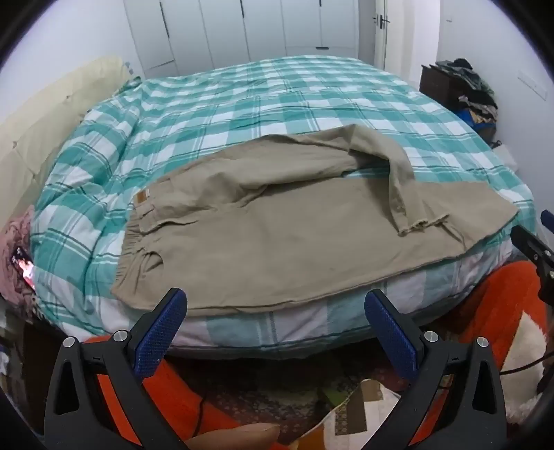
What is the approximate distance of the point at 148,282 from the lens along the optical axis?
28.1cm

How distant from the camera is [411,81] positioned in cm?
201.5

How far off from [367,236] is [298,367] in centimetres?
53.2

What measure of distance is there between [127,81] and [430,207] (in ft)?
5.545

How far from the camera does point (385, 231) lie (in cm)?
30.7

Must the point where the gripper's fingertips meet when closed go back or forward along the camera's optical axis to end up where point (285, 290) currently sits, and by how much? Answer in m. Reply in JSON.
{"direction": "forward", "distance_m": 0.140}

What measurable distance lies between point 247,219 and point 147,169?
406mm

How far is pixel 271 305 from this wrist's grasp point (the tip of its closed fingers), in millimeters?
145

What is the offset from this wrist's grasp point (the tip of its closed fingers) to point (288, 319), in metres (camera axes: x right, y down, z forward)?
(0.021, 0.088, 0.141)

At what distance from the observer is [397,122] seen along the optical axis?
55.1 centimetres

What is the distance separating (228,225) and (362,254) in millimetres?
227

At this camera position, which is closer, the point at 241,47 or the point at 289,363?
the point at 289,363

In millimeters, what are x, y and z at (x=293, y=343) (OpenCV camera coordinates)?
(29, 168, 280)

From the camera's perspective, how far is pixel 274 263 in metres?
0.304

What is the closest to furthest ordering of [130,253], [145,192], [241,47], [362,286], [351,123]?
[362,286], [130,253], [145,192], [351,123], [241,47]

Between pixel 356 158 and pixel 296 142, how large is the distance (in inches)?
6.21

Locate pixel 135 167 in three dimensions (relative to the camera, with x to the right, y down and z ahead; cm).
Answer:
(-44.6, -20.0, 56.2)

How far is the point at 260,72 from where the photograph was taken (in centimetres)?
98.6

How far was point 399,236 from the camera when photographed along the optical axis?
291 mm

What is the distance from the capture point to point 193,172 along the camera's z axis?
0.481m

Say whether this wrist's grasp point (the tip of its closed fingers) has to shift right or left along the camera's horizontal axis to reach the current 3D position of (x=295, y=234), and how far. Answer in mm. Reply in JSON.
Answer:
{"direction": "right", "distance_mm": 34}

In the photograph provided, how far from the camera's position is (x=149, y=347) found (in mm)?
67

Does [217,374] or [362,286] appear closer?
[362,286]

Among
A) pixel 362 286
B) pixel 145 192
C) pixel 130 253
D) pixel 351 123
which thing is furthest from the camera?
pixel 351 123

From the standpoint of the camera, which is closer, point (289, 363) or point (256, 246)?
point (256, 246)

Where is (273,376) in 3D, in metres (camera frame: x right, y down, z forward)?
(-0.002, 0.485, 0.581)

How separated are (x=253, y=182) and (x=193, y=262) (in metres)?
0.185
